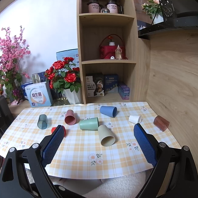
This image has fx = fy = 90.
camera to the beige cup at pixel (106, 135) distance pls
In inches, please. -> 15.7
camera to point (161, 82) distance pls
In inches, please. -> 21.5
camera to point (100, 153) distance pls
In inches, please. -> 15.1
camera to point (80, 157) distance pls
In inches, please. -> 14.4
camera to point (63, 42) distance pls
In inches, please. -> 33.1
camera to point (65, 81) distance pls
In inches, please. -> 25.0
